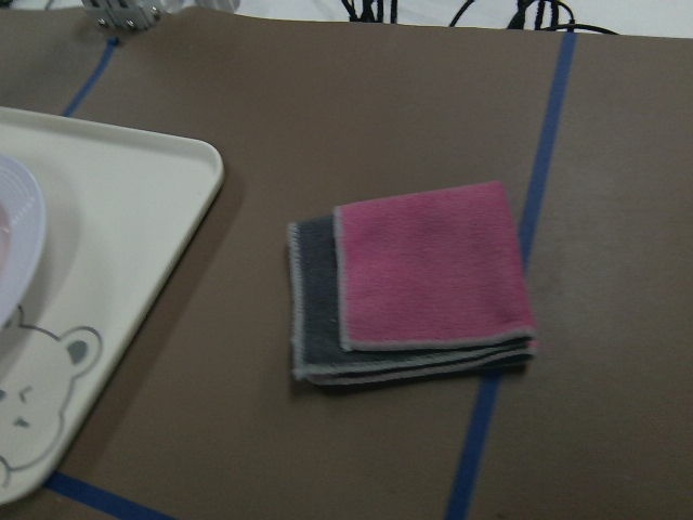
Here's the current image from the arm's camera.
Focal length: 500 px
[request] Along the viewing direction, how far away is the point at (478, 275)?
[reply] The depth is 29.0 centimeters.
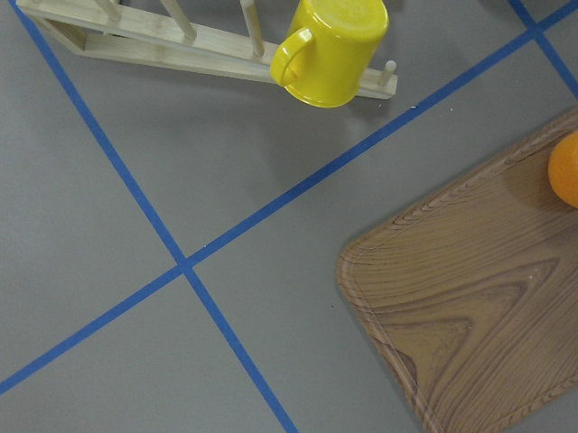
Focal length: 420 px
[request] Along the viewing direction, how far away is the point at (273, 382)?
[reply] The depth is 39.9 centimeters.
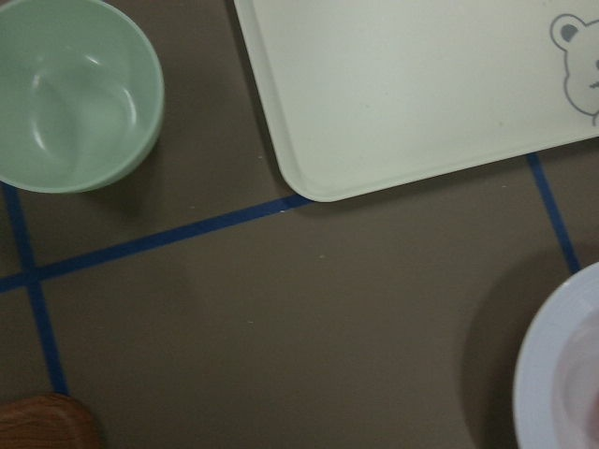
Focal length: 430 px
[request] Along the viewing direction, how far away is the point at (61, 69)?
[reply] The depth is 31.7 centimeters.
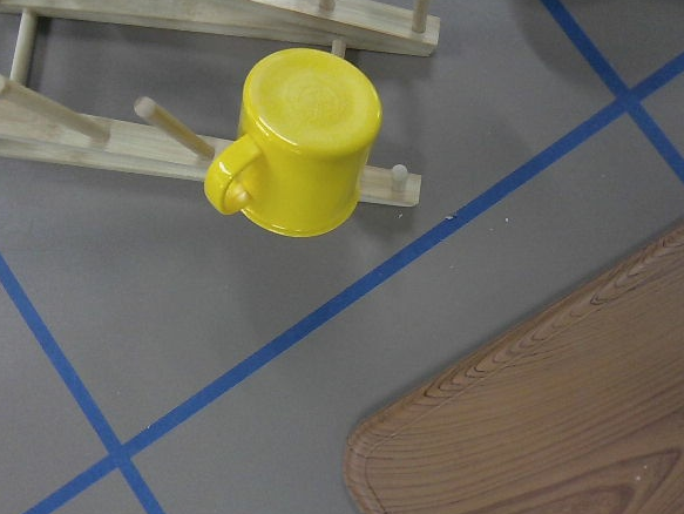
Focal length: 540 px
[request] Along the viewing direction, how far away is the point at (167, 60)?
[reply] The depth is 36.8 centimeters.
